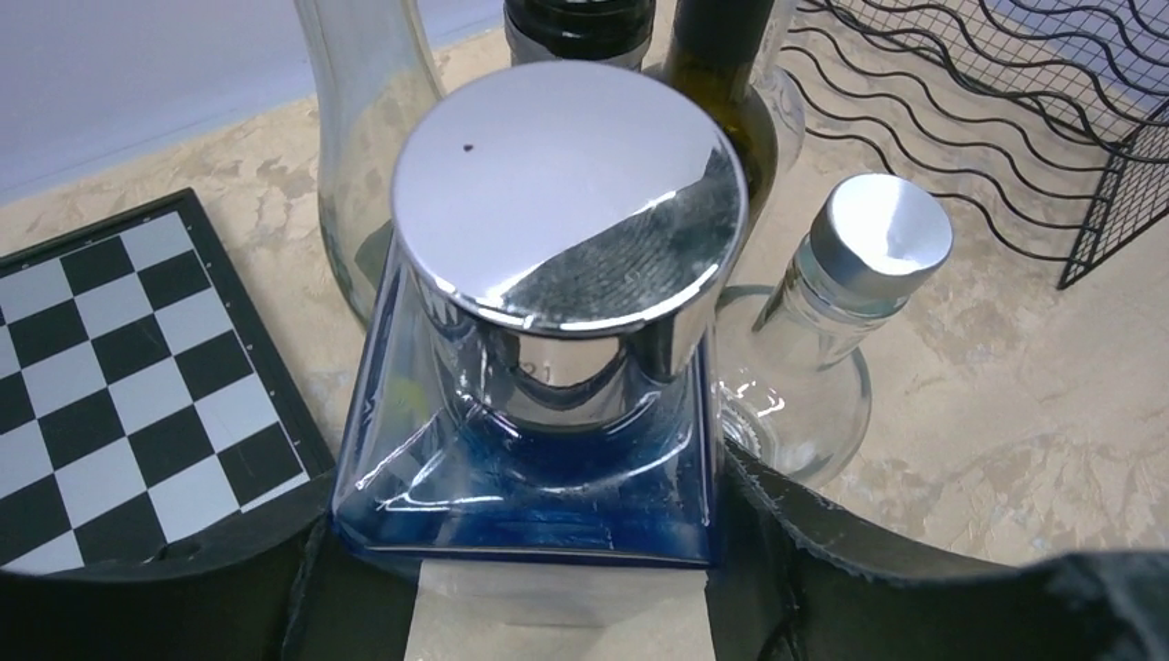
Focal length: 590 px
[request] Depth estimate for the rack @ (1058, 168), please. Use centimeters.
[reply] 51.2 cm
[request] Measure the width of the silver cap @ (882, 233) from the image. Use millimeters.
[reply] 31 mm
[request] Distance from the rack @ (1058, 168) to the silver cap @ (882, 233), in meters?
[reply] 0.508 m
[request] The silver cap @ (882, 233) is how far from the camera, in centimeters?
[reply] 14.8 cm
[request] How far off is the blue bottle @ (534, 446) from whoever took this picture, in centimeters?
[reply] 9.0 cm
